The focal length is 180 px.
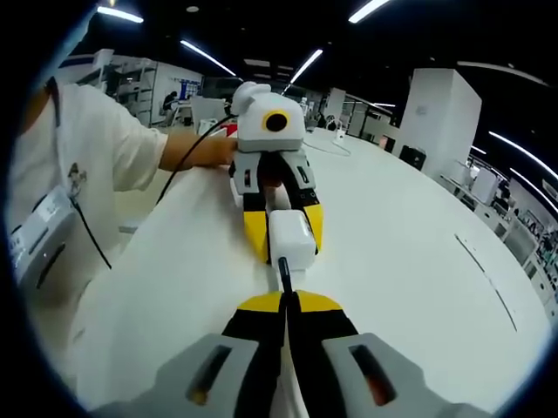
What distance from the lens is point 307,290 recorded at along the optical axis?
0.148 m

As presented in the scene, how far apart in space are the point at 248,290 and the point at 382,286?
133 mm

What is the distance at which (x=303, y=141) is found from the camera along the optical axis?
74.3cm

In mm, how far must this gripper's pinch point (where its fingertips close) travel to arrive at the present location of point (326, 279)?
43

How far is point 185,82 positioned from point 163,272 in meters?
6.968

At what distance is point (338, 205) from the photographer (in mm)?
297

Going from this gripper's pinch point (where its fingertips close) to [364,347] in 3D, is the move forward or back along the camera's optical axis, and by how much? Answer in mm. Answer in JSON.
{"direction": "back", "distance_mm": 76}

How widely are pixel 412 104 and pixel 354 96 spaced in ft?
11.331

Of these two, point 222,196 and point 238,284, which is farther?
point 222,196

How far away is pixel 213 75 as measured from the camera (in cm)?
484.3

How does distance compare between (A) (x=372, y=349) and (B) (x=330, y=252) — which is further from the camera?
(B) (x=330, y=252)

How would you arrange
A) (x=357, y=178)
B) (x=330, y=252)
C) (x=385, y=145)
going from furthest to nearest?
(x=385, y=145)
(x=357, y=178)
(x=330, y=252)

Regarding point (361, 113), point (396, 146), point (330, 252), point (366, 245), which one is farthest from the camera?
point (361, 113)

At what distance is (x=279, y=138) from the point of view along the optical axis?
0.677ft

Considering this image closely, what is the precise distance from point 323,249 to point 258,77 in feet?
22.960

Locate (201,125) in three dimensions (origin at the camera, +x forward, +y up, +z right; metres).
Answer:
(1.089, 0.610, -0.610)

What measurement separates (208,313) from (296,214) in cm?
11.4

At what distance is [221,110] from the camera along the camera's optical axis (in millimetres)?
1343

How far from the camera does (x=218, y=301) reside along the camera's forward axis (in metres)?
0.121

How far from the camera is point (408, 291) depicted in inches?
6.28

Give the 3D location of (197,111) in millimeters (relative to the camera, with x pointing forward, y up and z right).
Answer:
(1093, 745, -673)

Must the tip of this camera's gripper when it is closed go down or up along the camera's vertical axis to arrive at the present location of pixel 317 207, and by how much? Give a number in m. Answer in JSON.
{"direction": "up", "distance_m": 0.060}

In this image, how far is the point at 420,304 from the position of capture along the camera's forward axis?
0.473 feet

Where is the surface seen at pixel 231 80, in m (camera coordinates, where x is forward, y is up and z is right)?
(4.917, 4.545, -1.965)

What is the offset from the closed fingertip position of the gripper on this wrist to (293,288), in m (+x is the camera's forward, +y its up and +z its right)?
(0.020, -0.010, -0.007)

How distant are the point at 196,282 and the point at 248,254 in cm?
5.8

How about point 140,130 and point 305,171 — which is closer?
point 305,171
